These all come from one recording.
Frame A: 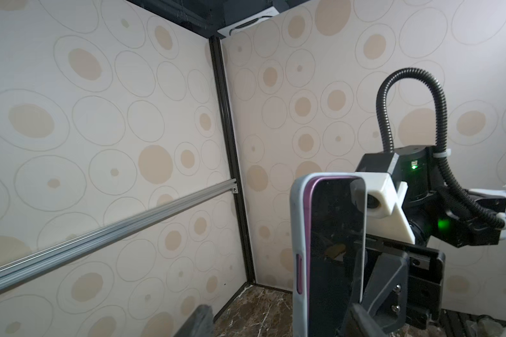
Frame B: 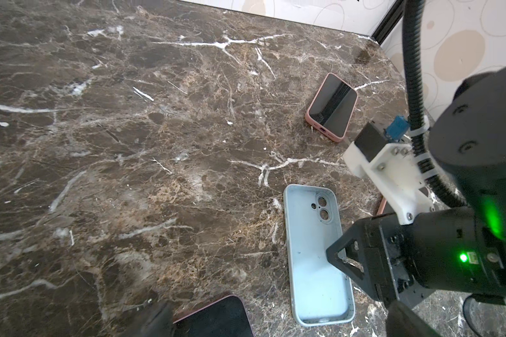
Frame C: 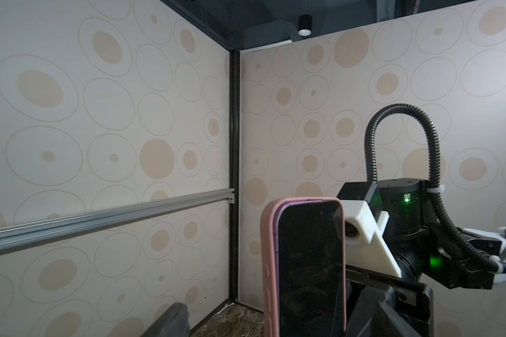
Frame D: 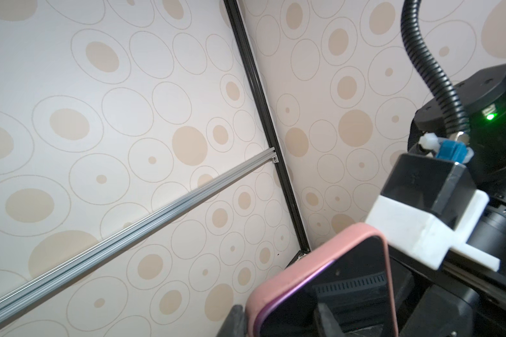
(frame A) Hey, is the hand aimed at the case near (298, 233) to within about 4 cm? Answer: yes
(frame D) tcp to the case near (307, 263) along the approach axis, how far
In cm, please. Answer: Approximately 1.0 cm.
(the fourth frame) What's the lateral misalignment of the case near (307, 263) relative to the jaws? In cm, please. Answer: Looks like 1.4 cm to the right.
